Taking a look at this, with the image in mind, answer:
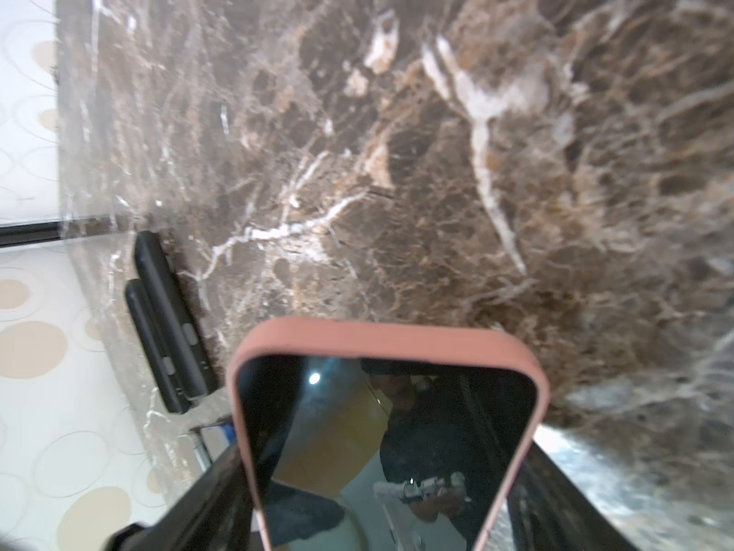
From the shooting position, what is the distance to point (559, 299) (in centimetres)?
8.5

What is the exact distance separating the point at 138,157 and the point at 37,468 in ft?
2.191

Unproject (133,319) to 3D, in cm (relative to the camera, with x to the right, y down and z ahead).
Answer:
(-28.2, 5.0, 38.8)

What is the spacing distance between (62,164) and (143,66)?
15.63 inches

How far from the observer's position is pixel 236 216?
190mm

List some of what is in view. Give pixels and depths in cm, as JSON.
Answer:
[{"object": "pink phone case", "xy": [389, 336], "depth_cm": 6.6}]

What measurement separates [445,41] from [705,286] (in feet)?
0.289

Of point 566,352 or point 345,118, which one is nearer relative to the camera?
point 566,352

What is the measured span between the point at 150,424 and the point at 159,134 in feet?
1.628

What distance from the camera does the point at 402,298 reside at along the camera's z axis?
12.2cm

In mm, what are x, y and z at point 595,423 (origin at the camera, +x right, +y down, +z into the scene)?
(66, 40, 87)

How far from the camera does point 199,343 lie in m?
0.281

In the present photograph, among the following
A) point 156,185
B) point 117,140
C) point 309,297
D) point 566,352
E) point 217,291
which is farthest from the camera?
point 117,140

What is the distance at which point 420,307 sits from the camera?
0.118 meters

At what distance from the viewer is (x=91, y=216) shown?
17.43 inches

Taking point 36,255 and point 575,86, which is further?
point 36,255

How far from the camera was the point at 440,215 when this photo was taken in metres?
0.103

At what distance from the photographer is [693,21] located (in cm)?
5.7
